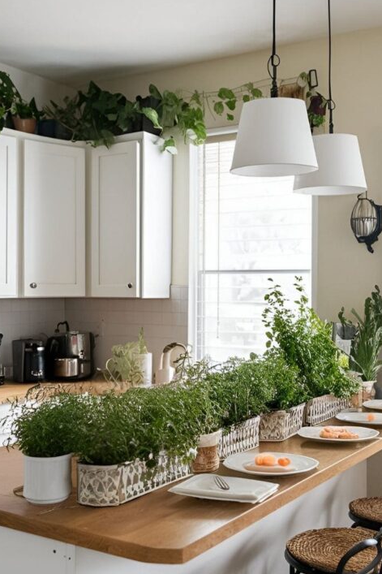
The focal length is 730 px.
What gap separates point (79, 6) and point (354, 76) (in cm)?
142

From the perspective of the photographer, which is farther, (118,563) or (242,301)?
(242,301)

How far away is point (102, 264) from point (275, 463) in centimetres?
249

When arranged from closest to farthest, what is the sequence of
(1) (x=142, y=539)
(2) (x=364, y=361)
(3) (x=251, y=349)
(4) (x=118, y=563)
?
(1) (x=142, y=539)
(4) (x=118, y=563)
(2) (x=364, y=361)
(3) (x=251, y=349)

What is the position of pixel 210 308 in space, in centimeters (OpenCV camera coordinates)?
(12, 13, 434)

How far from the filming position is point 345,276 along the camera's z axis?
3764 millimetres

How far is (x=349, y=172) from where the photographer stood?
107 inches

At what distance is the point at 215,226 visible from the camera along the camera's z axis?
14.2ft

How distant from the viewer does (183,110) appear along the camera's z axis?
14.0 feet

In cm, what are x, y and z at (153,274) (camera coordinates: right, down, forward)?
(-22, -7, 428)

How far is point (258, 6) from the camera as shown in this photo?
3.44 metres

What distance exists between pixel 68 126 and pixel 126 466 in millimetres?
3110

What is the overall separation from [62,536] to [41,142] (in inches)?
119

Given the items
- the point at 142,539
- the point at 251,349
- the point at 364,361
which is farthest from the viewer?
the point at 251,349

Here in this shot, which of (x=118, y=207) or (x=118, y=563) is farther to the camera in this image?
(x=118, y=207)

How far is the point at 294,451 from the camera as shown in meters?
2.36

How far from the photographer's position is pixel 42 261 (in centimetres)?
423

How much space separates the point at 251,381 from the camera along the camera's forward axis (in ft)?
7.59

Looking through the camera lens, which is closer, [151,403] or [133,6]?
[151,403]

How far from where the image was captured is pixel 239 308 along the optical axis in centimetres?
422

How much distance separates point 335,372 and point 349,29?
6.26ft

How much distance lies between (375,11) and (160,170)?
1.49m

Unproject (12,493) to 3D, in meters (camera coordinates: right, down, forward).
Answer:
(-0.45, 0.52, 1.85)
